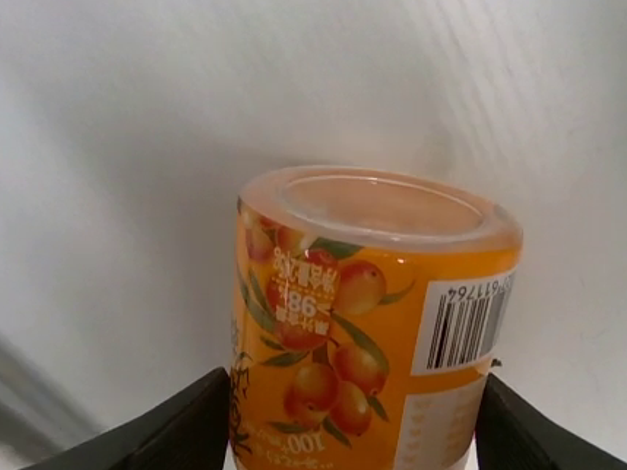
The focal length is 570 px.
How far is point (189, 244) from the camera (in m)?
0.170
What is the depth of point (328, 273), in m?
0.103
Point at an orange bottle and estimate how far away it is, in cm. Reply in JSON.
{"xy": [374, 280], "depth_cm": 10.2}
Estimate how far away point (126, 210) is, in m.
0.164
